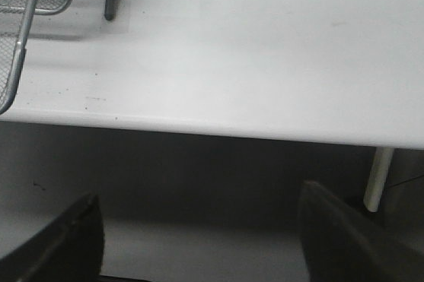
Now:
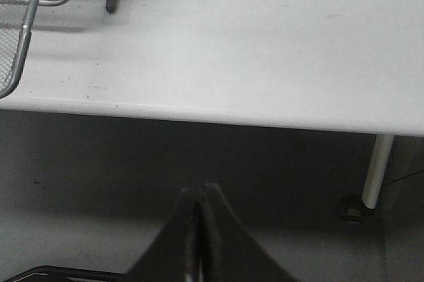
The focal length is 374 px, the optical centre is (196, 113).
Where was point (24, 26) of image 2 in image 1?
[18, 43]
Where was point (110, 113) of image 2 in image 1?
[109, 125]
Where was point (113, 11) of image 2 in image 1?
[111, 19]
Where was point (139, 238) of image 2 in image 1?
[140, 239]
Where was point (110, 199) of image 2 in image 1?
[110, 200]
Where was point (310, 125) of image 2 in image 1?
[315, 137]
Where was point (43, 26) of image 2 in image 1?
[39, 35]
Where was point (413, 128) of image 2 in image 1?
[421, 142]
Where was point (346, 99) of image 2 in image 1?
[352, 111]
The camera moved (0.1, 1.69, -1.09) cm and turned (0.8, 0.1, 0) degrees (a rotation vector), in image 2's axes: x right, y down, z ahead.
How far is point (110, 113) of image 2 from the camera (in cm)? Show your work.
Same point in image 1: (109, 125)
Lens distortion: small
With the camera's turn undone = (109, 125) rotated by (-0.8, -0.1, 0) degrees = (108, 130)
Parallax in y = 130 - 113 = 17 px
Pixels from centre = 130 - 113 = 17 px
Depth = (focal length * move down - pixels from centre * move ahead) / parallax = (374 * 1.69 - 17 * (-1.09)) / 17 = (632.06 - (-18.53)) / 17 = 650.59 / 17 = 38.3 cm
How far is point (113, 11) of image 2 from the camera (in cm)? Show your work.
Same point in image 1: (111, 19)
Lens distortion: small
With the camera's turn undone = (111, 19) rotated by (-0.8, -0.1, 0) degrees = (111, 24)
Parallax in y = 24 - 11 = 13 px
Pixels from centre = 24 - 113 = -89 px
Depth = (focal length * move down - pixels from centre * move ahead) / parallax = (374 * 1.69 - (-89) * (-1.09)) / 13 = (632.06 - 97.01) / 13 = 535.05 / 13 = 41.2 cm
